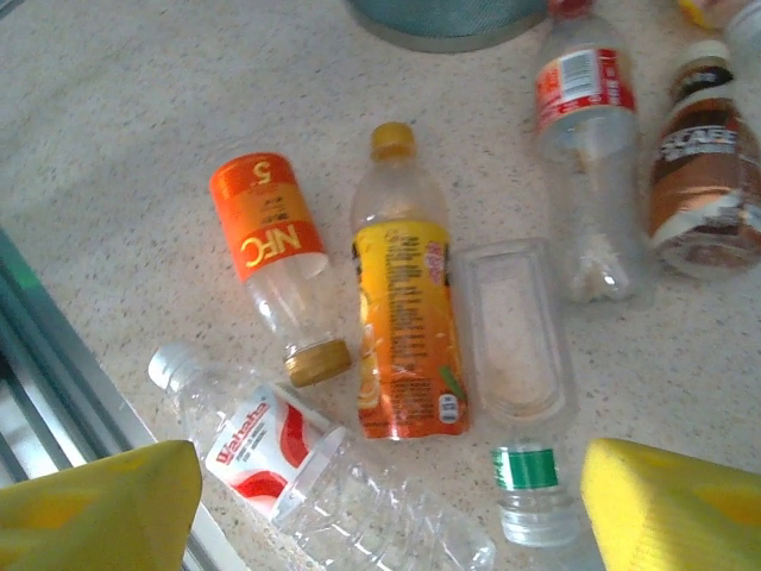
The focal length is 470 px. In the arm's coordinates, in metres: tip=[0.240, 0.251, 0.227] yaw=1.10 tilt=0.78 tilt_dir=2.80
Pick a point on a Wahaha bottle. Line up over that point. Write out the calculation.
Wahaha bottle: pixel (324, 488)
Spot straight below the gripper: (428, 446)
Error right in the image ≈ -0.053 m
Error up in the image ≈ -0.020 m
Image right, in the arm's axes = (cos(yaw), sin(yaw)) = (cos(1.10), sin(1.10)) = (0.454, 0.891)
Image up, in the arm's axes = (-sin(yaw), cos(yaw)) = (-0.891, 0.454)
Move = error right × image right + error up × image up = -0.053 × (0.454, 0.891) + (-0.020) × (-0.891, 0.454) = (-0.006, -0.056) m
Target = tip + move = (0.240, 0.251) + (-0.006, -0.056) = (0.234, 0.195) m
Length of the move = √((-0.006)² + (-0.056)²) = 0.056 m
Lined up to begin with (within 0.02 m)? 0.056 ≥ 0.02, so no
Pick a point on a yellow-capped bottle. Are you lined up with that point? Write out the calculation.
Yellow-capped bottle: pixel (410, 397)
Spot straight below the gripper: (428, 446)
Error right in the image ≈ -0.006 m
Error up in the image ≈ 0.025 m
Image right, in the arm's axes = (cos(yaw), sin(yaw)) = (cos(1.10), sin(1.10)) = (0.454, 0.891)
Image up, in the arm's axes = (-sin(yaw), cos(yaw)) = (-0.891, 0.454)
Move = error right × image right + error up × image up = -0.006 × (0.454, 0.891) + 0.025 × (-0.891, 0.454) = (-0.025, 0.006) m
Target = tip + move = (0.240, 0.251) + (-0.025, 0.006) = (0.215, 0.257) m
Length of the move = √((-0.025)² + 0.006²) = 0.026 m
Lined up (within 0.02 m)? 0.026 ≥ 0.02, so no
